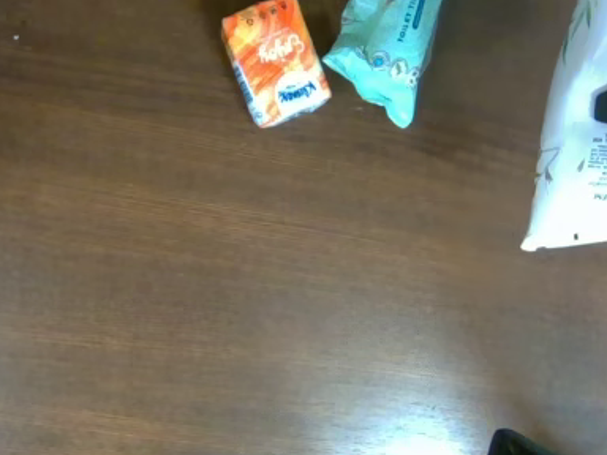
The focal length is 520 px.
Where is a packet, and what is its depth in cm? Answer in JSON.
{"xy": [380, 56], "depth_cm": 33.6}
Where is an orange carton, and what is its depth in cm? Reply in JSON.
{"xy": [267, 40], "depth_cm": 34.0}
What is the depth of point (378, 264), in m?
0.40
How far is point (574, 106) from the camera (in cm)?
30.0
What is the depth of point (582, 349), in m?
0.44
